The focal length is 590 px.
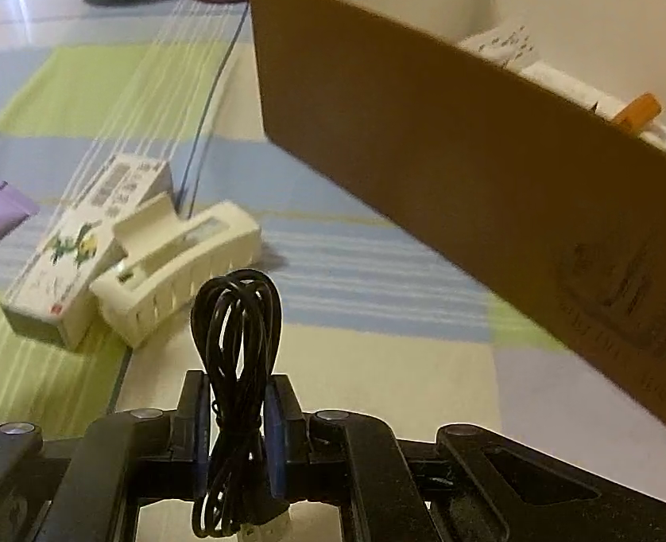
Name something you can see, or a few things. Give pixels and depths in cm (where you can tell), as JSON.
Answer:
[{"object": "brown box", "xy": [540, 205], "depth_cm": 23.9}, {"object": "small printed box", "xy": [79, 253], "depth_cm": 27.7}, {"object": "white hair clip", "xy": [171, 281], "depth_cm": 26.7}, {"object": "coiled black cable", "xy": [234, 348]}]

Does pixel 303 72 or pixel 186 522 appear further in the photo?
pixel 303 72

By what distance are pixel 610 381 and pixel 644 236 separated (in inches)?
3.30

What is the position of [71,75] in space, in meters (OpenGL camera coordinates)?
(-0.217, 0.166, -0.450)

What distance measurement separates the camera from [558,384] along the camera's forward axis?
10.17 inches

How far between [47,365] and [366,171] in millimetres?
193

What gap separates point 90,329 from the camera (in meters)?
0.276

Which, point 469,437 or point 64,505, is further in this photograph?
point 469,437

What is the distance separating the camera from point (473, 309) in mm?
288

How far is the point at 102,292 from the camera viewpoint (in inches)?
10.13

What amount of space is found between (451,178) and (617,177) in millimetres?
88

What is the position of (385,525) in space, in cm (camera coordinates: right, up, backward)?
(0.7, -3.0, -6.7)

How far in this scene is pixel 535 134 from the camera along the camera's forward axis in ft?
0.726

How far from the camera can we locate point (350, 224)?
32.7 centimetres

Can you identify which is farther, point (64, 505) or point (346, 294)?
point (346, 294)

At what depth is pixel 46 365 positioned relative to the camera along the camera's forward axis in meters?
0.259

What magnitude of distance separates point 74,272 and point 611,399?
262 mm

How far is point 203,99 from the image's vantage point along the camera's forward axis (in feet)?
1.373
